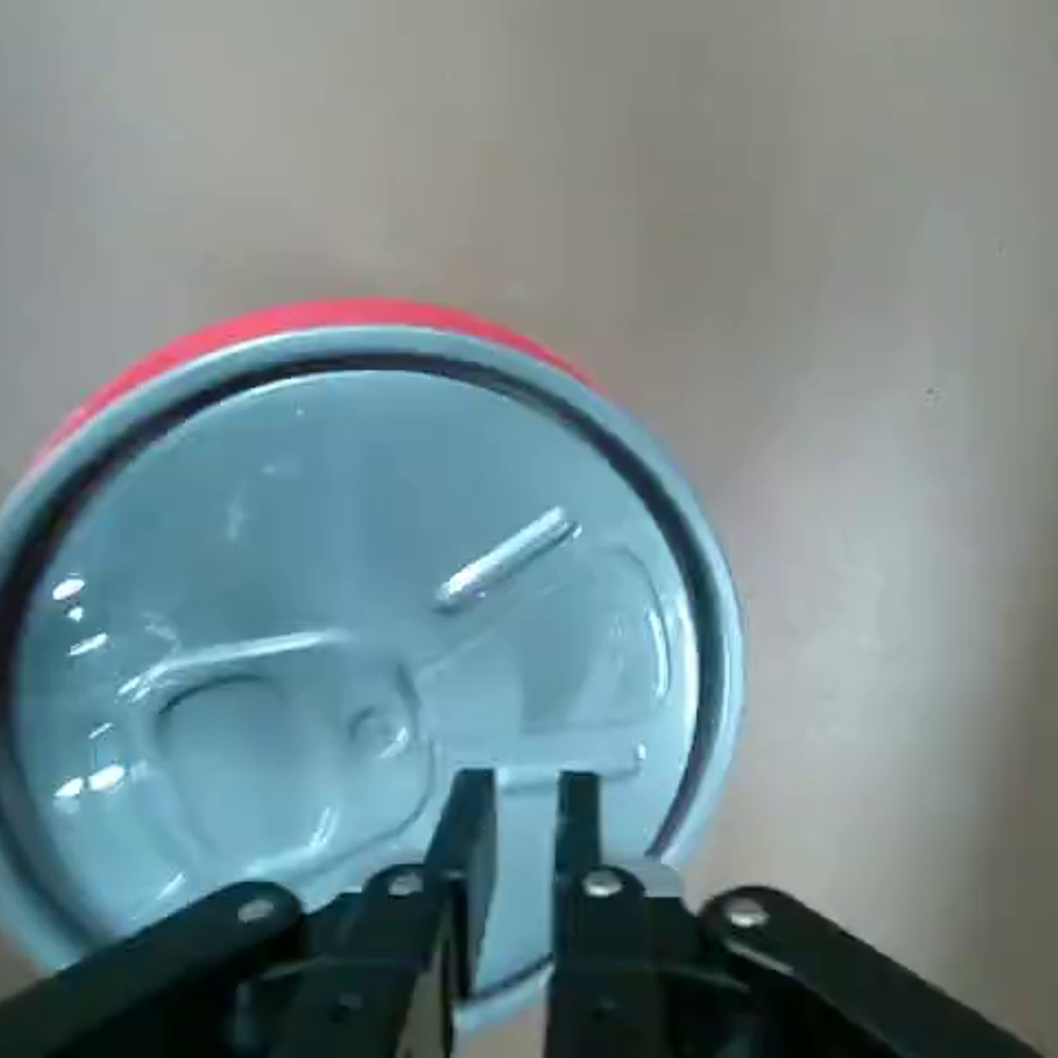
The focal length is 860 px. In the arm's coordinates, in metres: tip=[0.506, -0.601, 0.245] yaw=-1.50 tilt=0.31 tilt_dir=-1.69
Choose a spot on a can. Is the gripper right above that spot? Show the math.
Can: at (349, 552)
Spot straight below the gripper: (495, 744)
Error right in the image ≈ -0.029 m
Error up in the image ≈ 0.045 m
Image right, in the arm's axes = (cos(yaw), sin(yaw)) = (cos(-1.50), sin(-1.50)) = (0.071, -0.997)
Image up, in the arm's axes = (-sin(yaw), cos(yaw)) = (0.997, 0.071)
Move = error right × image right + error up × image up = -0.029 × (0.071, -0.997) + 0.045 × (0.997, 0.071) = (0.043, 0.032) m
New position = tip + move = (0.506, -0.601) + (0.043, 0.032) = (0.549, -0.569) m
Distance to move = √(0.043² + 0.032²) = 0.054 m
Lined up (within 0.02 m)? 0.054 ≥ 0.02, so no
